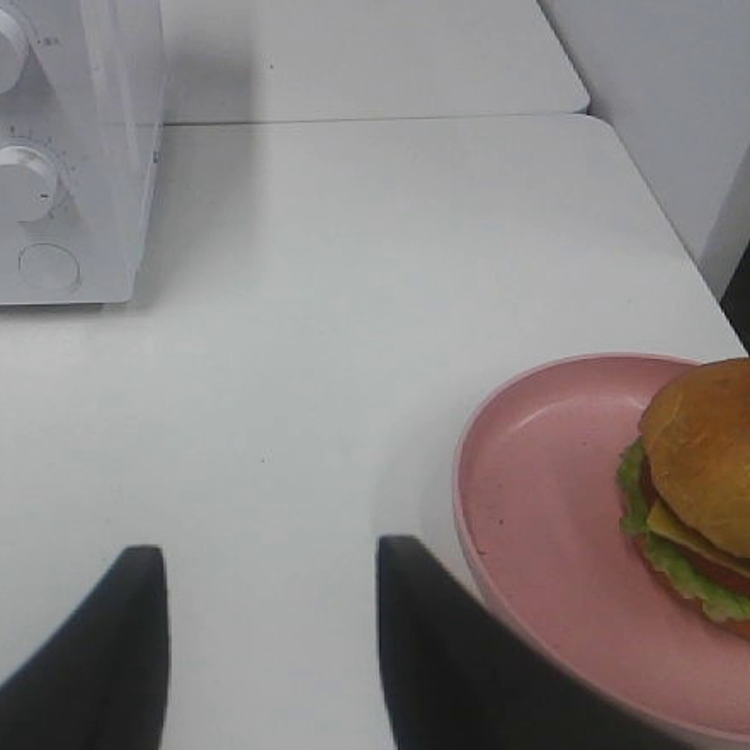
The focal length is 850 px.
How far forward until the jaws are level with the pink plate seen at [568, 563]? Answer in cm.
23.5 centimetres
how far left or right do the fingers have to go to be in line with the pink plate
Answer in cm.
right: 14.8 centimetres
